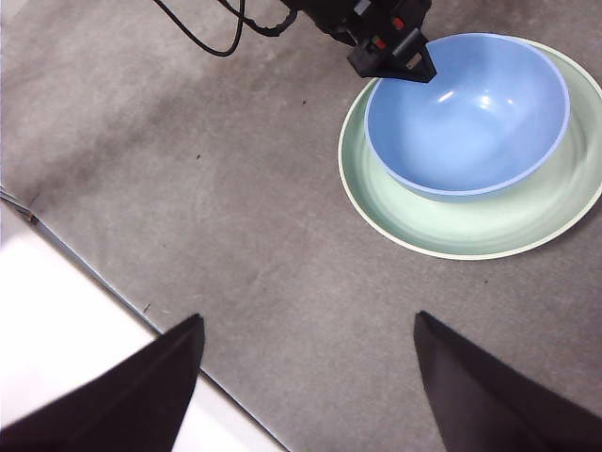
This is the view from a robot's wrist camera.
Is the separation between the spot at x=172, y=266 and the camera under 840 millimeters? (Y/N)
Y
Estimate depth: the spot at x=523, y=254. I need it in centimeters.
Seen from the camera, the spot at x=523, y=254 lies at a depth of 30.7 centimeters.
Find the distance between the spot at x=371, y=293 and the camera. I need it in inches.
The camera sees the spot at x=371, y=293 at a depth of 13.0 inches.
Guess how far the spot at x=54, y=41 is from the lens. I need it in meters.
The depth of the spot at x=54, y=41 is 0.602 meters.
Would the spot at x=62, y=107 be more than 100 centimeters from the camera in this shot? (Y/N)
N
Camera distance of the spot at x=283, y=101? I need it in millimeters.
The camera sees the spot at x=283, y=101 at a depth of 431 millimeters.
